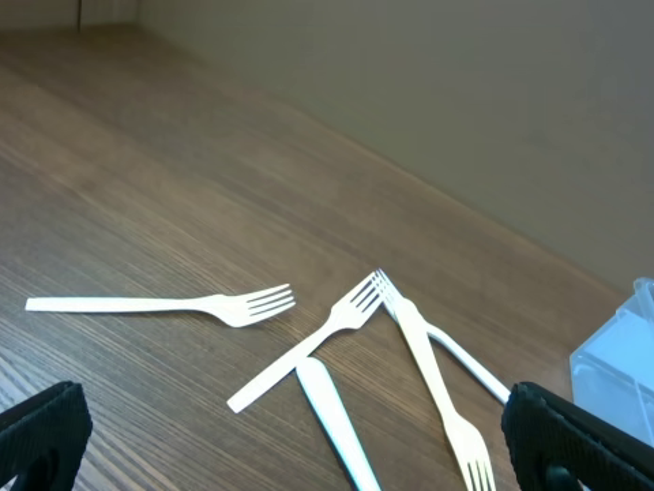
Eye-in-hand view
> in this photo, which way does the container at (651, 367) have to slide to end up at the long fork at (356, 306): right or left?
left
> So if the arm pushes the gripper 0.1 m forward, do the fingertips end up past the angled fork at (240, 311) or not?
No.
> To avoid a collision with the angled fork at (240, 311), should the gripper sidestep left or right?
right
